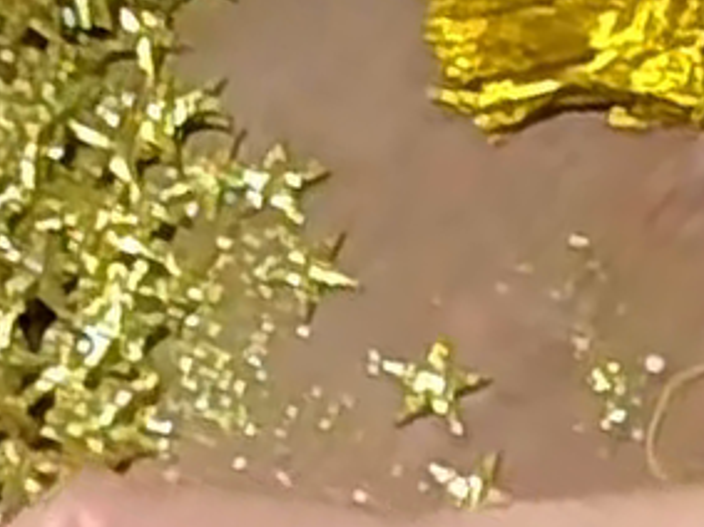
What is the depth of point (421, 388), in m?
0.61
